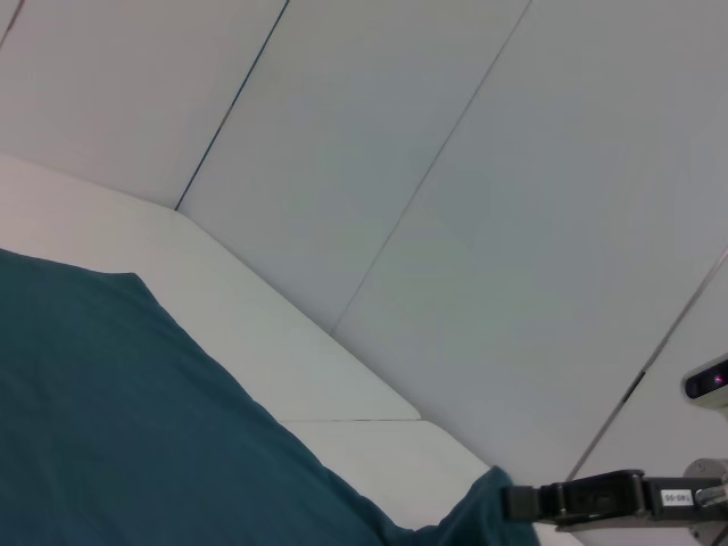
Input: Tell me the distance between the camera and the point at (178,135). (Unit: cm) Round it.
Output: 113
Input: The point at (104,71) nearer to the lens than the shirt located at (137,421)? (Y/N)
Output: N
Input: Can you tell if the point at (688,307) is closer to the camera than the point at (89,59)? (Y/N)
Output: Y
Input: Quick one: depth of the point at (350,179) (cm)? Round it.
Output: 105
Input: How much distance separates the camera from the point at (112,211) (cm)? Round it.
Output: 98
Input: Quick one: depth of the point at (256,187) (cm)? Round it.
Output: 114
